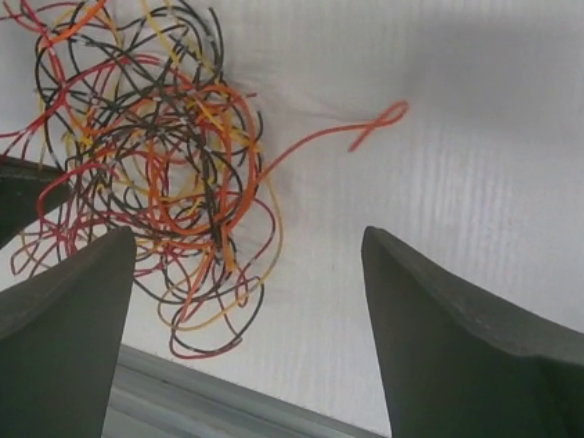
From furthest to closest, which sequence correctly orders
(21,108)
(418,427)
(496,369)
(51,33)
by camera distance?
(21,108) > (51,33) > (418,427) > (496,369)

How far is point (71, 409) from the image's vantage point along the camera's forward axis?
0.099 metres

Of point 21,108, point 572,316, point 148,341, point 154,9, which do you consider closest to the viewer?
point 572,316

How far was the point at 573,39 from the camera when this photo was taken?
184 mm

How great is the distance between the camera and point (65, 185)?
0.861 ft

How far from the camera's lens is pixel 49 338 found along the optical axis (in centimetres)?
8.7

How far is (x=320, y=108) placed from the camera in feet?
0.765

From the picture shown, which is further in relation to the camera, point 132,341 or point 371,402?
point 132,341

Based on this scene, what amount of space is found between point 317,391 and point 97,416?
7.55 inches

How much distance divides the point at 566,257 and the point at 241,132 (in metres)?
0.143

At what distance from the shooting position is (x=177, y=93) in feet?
0.795

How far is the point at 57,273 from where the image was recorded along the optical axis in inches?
4.09

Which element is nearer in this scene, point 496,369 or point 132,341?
point 496,369

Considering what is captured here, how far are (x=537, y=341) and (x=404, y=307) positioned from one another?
3.7cm

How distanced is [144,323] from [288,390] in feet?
0.316

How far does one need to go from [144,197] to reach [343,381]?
14.1 centimetres

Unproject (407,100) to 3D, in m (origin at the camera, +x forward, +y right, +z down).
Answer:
(0.216, 0.047, -0.048)

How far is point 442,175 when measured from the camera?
0.738ft

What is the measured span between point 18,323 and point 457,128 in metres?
0.179

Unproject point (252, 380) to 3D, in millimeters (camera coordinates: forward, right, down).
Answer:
(308, -22, 90)

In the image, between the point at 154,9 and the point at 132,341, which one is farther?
the point at 132,341

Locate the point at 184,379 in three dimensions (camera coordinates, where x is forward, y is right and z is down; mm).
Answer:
(331, -66, 98)

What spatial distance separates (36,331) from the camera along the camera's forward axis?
0.269ft
